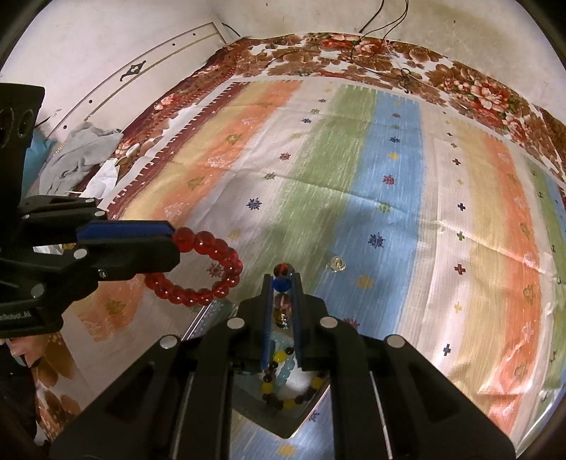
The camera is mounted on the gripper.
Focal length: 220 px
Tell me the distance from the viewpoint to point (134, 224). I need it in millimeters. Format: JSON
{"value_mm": 94}
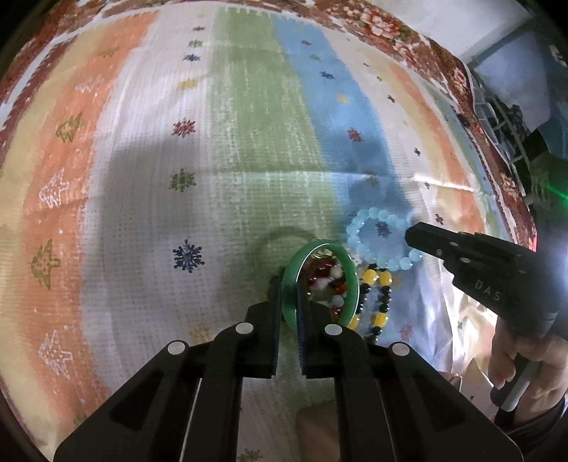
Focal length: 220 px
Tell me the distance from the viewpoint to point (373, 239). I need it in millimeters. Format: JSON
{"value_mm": 208}
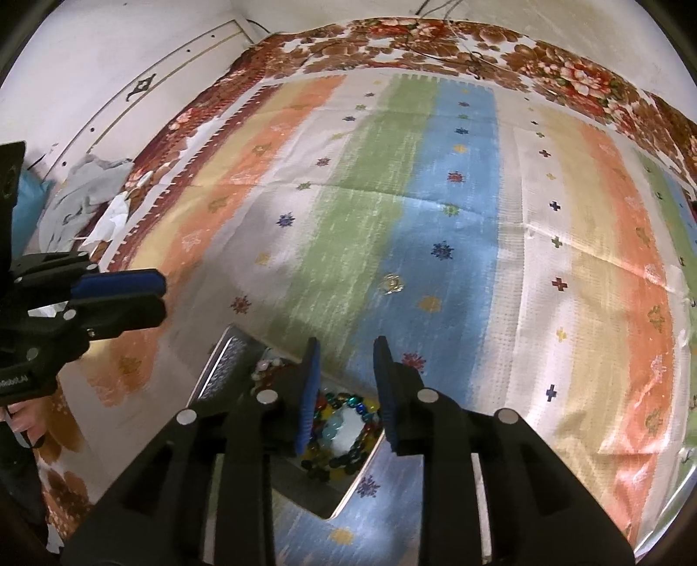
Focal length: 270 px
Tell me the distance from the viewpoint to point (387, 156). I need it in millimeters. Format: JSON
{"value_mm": 343}
